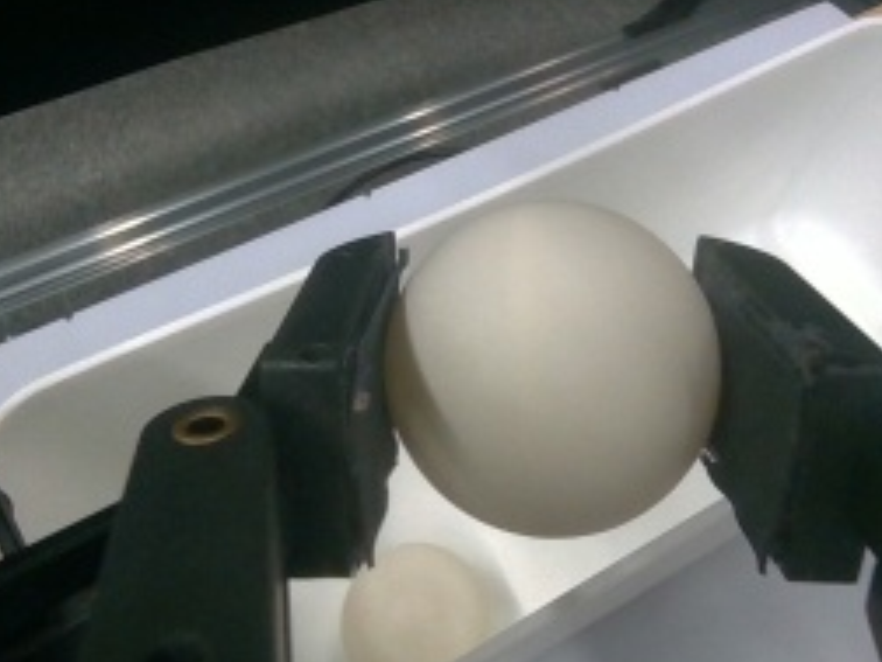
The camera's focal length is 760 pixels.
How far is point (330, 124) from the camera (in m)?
1.27
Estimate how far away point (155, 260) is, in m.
1.18
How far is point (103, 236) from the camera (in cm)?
115.6
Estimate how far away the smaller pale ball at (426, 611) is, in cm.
22.5
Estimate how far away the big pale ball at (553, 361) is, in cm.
8.7
